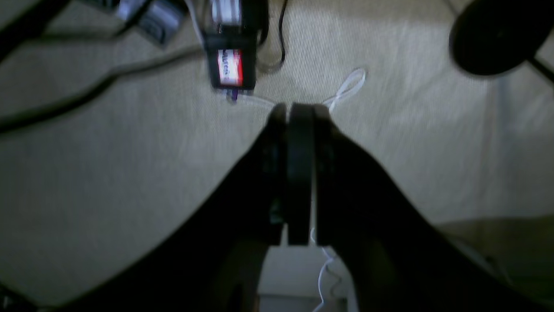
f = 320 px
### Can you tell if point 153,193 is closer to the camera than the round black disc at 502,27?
nope

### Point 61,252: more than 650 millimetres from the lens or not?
yep

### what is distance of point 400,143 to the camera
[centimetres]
Point 400,143 sits about 89.6 centimetres away.

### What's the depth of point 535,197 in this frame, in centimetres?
Around 97.9 centimetres.

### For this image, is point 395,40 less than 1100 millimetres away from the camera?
yep

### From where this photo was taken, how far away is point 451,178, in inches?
37.6 inches.

